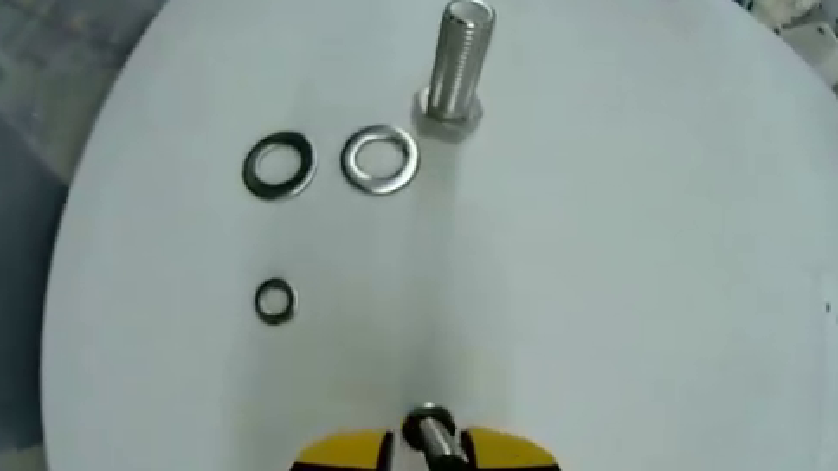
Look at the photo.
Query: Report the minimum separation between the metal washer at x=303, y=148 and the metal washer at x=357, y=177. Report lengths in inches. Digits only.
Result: 0.5
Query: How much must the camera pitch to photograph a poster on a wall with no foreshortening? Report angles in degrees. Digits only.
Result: 70
